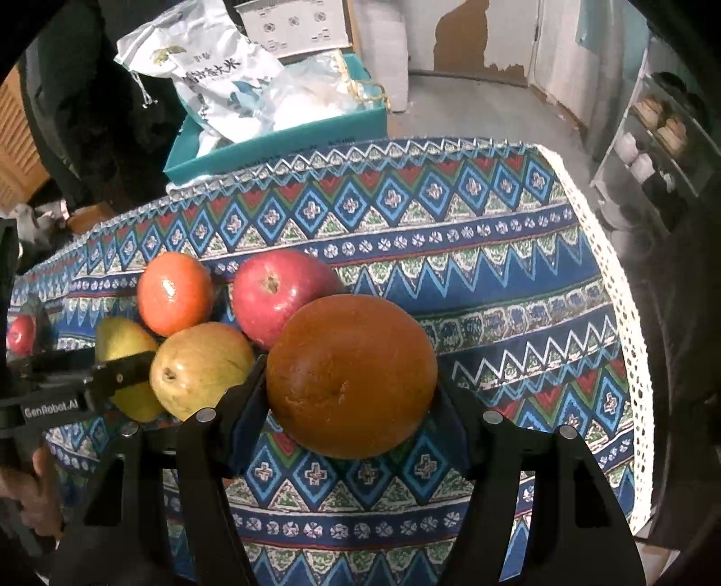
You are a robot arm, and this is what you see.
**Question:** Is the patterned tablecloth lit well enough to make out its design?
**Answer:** Yes, the light is good enough to see the tablecloth's pattern clearly.

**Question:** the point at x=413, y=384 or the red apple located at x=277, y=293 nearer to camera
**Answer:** The point at x=413, y=384.

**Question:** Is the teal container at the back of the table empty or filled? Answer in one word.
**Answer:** Filled

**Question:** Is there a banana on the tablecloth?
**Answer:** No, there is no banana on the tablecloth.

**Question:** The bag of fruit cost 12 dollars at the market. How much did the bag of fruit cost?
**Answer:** The bag of fruit cost 12 dollars.

